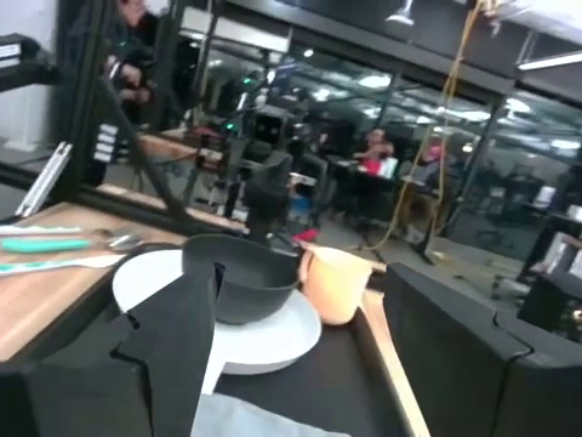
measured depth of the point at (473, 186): 4.4 m
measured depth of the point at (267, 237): 0.7 m
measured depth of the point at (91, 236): 0.6 m
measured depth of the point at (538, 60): 4.1 m
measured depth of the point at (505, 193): 4.4 m
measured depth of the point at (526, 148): 4.3 m
